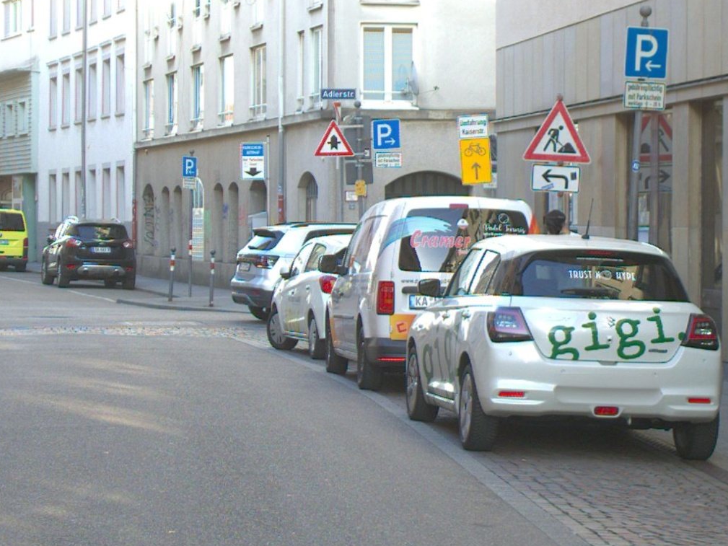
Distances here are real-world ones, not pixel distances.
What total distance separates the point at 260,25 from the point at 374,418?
117 ft

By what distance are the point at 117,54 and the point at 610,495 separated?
59.9 m

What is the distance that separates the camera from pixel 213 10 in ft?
195

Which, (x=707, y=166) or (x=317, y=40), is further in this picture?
(x=317, y=40)

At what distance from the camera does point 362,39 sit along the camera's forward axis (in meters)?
46.1

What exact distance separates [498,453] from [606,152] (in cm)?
1272

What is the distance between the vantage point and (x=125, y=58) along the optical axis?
236 feet

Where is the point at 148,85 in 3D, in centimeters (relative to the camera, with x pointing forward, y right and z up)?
(6968, -610, 528)

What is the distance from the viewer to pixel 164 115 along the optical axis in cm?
6656

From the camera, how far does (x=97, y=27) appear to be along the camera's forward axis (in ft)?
251

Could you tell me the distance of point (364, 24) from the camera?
4607cm

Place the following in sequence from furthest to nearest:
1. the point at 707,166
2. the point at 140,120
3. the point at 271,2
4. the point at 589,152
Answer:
the point at 140,120 > the point at 271,2 > the point at 589,152 > the point at 707,166

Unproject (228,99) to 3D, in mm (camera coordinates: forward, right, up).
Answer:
(57640, -3161, 4028)

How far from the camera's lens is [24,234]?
7402cm

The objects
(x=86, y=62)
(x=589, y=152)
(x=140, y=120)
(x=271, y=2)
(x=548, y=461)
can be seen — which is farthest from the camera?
(x=86, y=62)

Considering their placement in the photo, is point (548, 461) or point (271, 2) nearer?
point (548, 461)

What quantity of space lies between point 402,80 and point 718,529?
33.7m

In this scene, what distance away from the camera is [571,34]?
31.5 meters

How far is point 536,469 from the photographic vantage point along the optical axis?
15814 mm

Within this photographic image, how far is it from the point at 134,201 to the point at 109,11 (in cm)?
627

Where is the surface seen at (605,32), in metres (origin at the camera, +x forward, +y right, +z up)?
(29.68, 2.89, 2.85)

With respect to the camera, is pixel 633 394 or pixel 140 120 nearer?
pixel 633 394

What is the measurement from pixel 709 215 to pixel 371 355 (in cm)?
386
